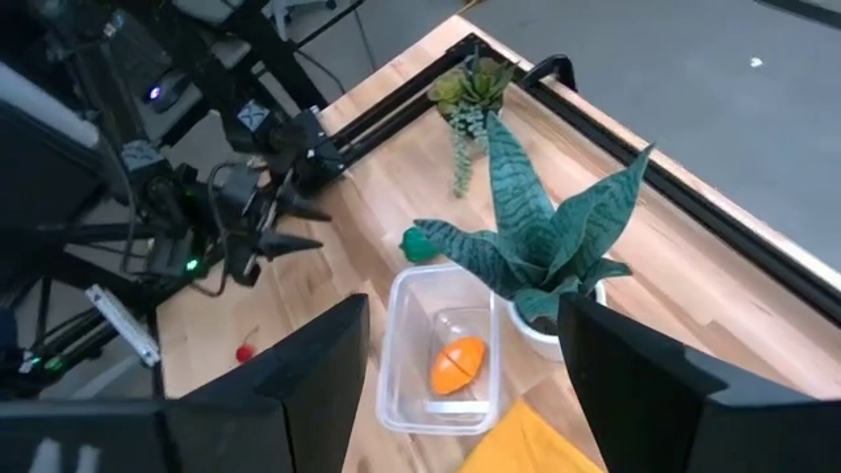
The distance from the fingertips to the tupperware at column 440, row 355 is 39.2cm.
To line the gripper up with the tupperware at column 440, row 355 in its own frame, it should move 0.2cm to the right and 24.0cm down.
